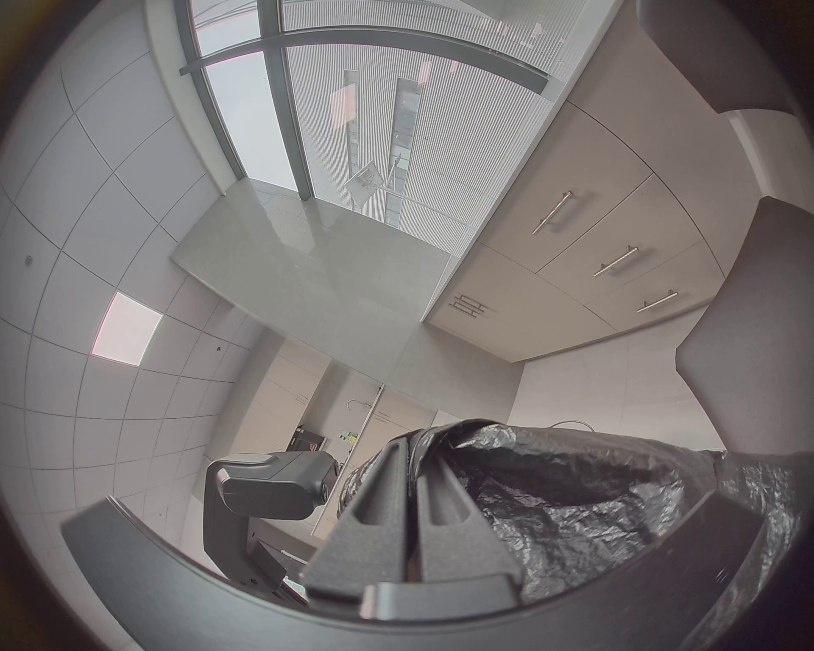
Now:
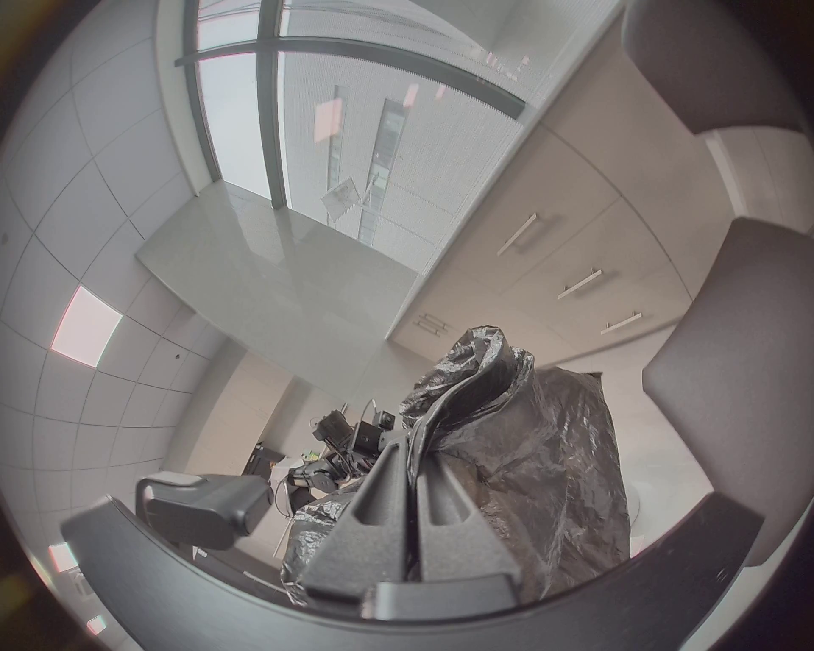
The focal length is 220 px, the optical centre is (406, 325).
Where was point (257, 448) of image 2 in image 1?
[298, 431]
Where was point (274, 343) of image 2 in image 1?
[313, 331]
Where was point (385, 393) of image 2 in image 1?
[423, 374]
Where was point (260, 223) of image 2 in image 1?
[288, 216]
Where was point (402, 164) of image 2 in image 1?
[426, 145]
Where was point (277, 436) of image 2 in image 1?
[316, 419]
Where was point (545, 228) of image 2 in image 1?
[579, 206]
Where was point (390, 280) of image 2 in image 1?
[421, 262]
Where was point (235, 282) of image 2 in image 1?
[270, 274]
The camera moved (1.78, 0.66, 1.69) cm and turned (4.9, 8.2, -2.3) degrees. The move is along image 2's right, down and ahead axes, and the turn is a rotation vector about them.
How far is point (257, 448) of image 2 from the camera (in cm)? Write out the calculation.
In image 1: (298, 431)
Lens distortion: too large to triangulate
Depth by eye ≈ 208.1 cm
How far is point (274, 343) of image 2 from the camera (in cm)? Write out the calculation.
In image 1: (313, 331)
Lens distortion: too large to triangulate
Depth by eye ≈ 110.7 cm
